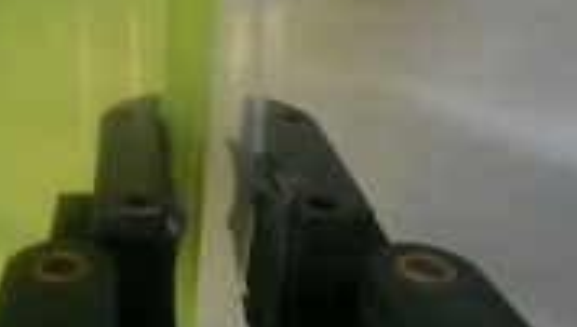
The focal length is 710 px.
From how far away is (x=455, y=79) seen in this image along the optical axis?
150 mm

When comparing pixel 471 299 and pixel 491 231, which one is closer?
pixel 471 299

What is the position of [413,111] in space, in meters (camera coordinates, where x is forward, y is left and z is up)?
(0.151, -0.024, 0.011)

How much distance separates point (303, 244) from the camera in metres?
0.077

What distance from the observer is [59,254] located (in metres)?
0.068

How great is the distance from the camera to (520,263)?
13.8 cm

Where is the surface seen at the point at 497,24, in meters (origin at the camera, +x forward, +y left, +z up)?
(0.149, -0.040, 0.028)

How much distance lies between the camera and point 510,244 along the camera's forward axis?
0.139m

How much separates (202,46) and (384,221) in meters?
0.072

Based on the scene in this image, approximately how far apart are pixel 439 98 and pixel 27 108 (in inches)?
3.50

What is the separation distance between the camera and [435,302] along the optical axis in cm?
7.0

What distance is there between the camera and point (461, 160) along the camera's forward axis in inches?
5.73

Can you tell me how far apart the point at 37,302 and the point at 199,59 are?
0.038 m

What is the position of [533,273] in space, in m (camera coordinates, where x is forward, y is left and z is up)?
(0.137, -0.042, -0.019)

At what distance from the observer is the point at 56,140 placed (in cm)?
15.4

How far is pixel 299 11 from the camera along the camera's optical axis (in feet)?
0.542

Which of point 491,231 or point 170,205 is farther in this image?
point 491,231

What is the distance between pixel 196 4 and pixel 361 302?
0.039 metres

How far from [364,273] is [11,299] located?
36 millimetres
